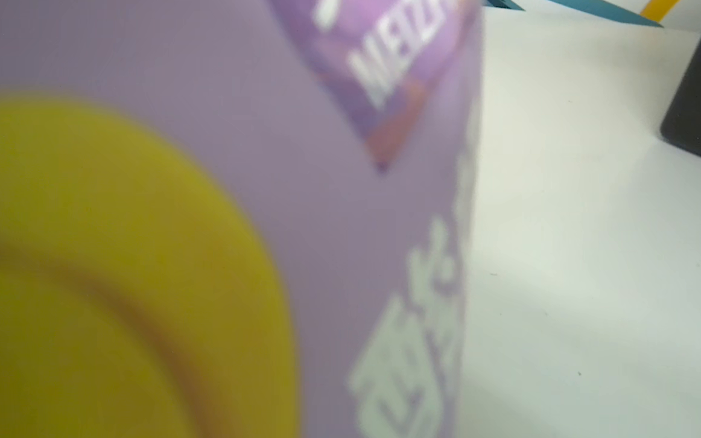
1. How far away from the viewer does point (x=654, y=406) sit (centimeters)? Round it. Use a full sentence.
The distance from the camera to point (x=654, y=406) is 19 centimetres.
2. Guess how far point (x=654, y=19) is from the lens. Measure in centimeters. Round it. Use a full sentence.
The camera is separated from point (x=654, y=19) by 43 centimetres.
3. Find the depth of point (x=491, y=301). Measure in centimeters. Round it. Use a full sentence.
The camera sees point (x=491, y=301) at a depth of 23 centimetres.
